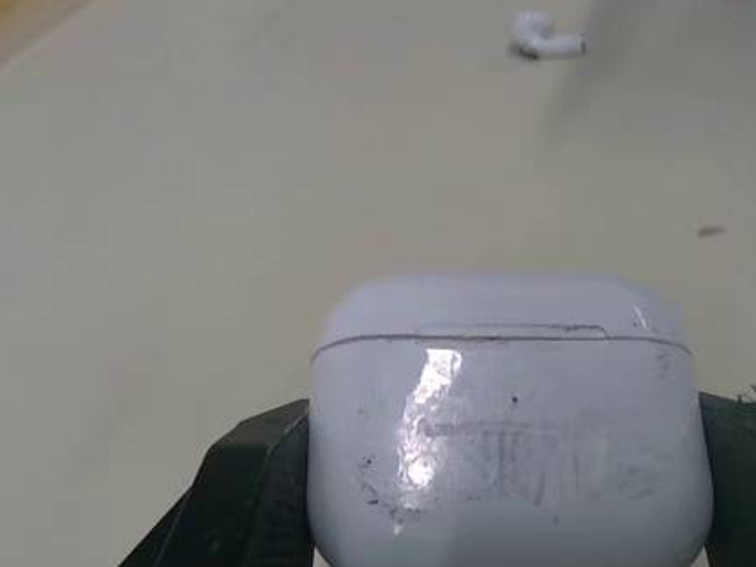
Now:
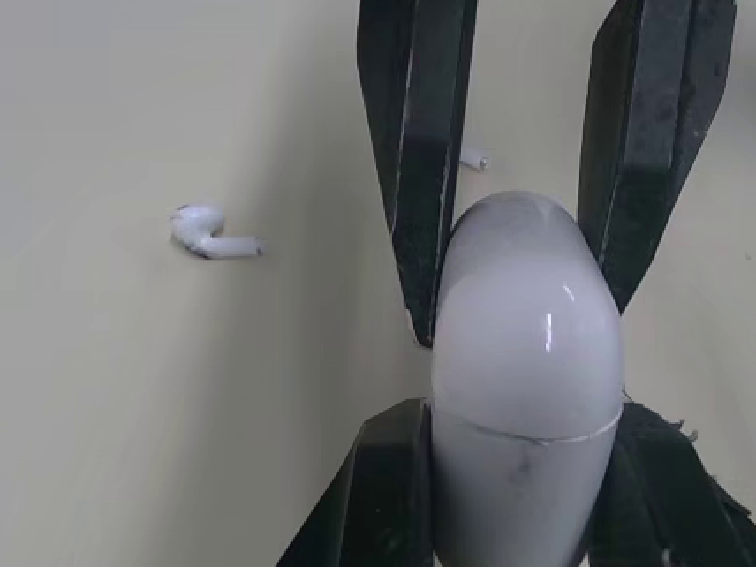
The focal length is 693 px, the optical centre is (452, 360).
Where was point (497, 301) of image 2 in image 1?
moved
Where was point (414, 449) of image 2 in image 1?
on the gripper
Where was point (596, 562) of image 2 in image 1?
on the gripper
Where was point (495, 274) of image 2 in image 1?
moved
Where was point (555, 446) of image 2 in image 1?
moved
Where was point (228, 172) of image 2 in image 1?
out of view
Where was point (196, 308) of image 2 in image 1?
[529, 94]
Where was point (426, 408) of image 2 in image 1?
on the gripper
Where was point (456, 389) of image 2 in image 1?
moved
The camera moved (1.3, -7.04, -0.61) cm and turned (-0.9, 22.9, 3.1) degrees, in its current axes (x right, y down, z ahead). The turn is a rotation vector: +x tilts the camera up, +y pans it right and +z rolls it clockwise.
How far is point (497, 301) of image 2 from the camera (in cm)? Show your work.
In image 1: it moved, so can't triangulate
Depth by eye ≈ 6.9 cm
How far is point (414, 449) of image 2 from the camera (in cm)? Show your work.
In image 1: it moves with the camera, so can't triangulate
Depth by eye ≈ 7.2 cm
